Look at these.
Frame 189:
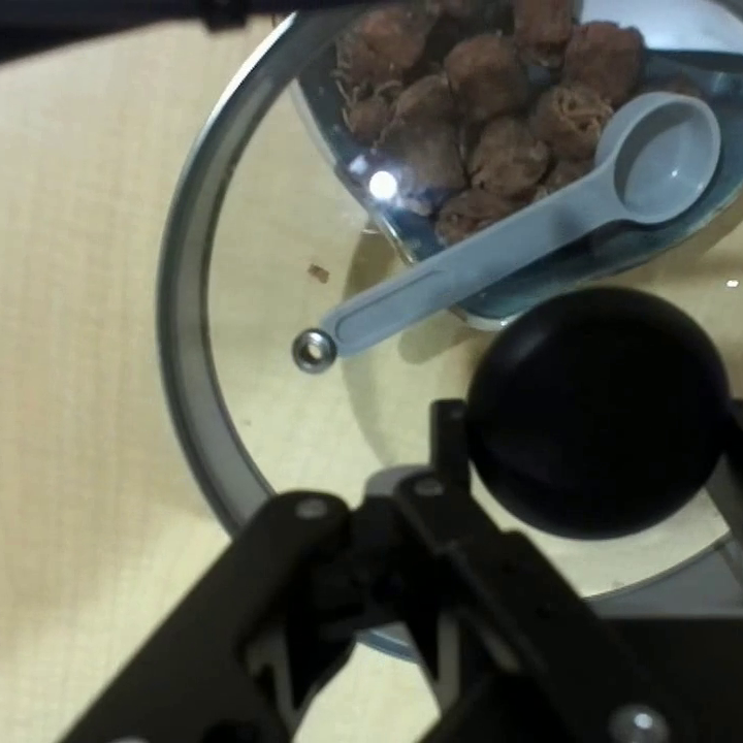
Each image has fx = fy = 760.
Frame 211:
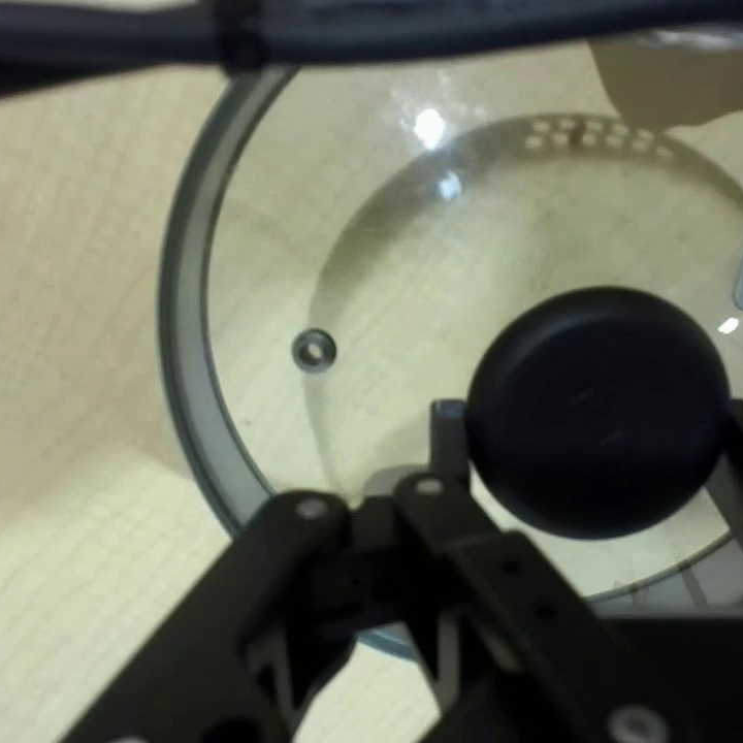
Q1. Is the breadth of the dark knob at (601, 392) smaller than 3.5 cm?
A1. No.

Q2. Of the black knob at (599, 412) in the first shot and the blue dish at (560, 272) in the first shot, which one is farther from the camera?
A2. The blue dish.

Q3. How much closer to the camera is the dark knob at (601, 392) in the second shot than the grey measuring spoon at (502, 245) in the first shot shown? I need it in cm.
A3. 11.3 cm.

